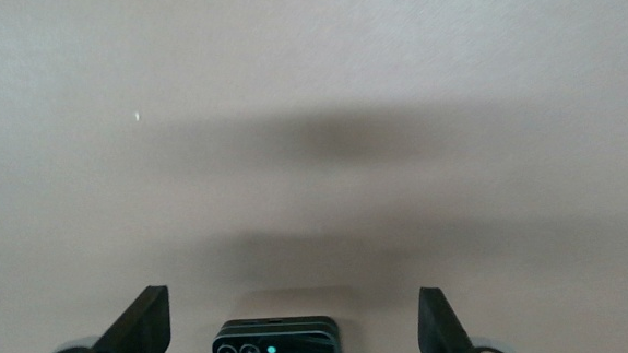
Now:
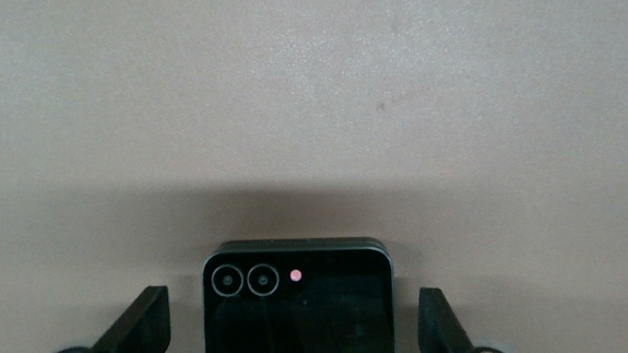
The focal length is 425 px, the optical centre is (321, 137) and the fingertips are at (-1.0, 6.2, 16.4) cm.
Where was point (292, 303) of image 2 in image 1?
out of view
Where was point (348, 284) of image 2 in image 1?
out of view
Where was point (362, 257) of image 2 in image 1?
[314, 338]
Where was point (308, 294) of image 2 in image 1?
out of view
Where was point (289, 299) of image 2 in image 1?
out of view
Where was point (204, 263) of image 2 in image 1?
[212, 343]
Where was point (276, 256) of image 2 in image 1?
[257, 338]
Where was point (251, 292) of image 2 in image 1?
out of view
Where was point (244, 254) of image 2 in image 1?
[236, 337]
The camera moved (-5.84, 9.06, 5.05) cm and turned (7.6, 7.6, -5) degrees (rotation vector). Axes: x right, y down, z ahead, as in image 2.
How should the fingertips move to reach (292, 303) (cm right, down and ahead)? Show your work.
In image 1: out of view, so can't triangulate
Depth ≈ 15.6 cm
Right of the camera = (x - centre x) × depth / focal length = (292 - 321) × 15.6 / 425 = -1.1 cm
Down from the camera = (y - centre y) × depth / focal length = (303 - 137) × 15.6 / 425 = 6.1 cm
From the fingertips = (right, down, depth) - fingertips = (-1.1, 6.1, 15.6) - (-1.0, 6.2, 16.4) = (-0.1, -0.1, -0.8) cm
Between the fingers? yes
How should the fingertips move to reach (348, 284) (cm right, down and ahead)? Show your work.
In image 1: out of view, so can't triangulate
Depth ≈ 15.6 cm
Right of the camera = (x - centre x) × depth / focal length = (348 - 321) × 15.6 / 425 = 1.0 cm
Down from the camera = (y - centre y) × depth / focal length = (284 - 137) × 15.6 / 425 = 5.4 cm
From the fingertips = (right, down, depth) - fingertips = (1.0, 5.4, 15.6) - (-1.0, 6.2, 16.4) = (2.0, -0.8, -0.8) cm
Between the fingers? maybe
